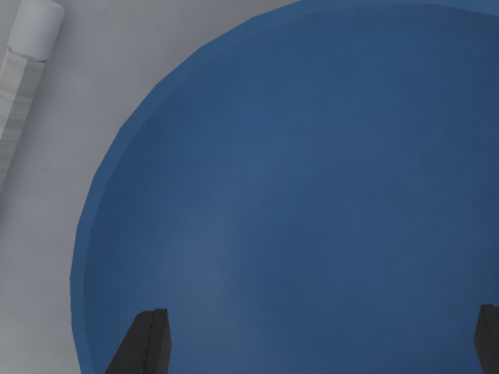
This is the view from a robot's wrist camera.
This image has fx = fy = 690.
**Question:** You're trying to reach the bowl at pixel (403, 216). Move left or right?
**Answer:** right

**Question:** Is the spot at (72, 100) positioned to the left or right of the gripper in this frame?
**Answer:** left

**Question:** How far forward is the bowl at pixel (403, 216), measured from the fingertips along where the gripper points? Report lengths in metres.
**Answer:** 0.055 m

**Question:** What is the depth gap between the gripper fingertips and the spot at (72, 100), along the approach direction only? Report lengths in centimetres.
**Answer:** 7.9 cm

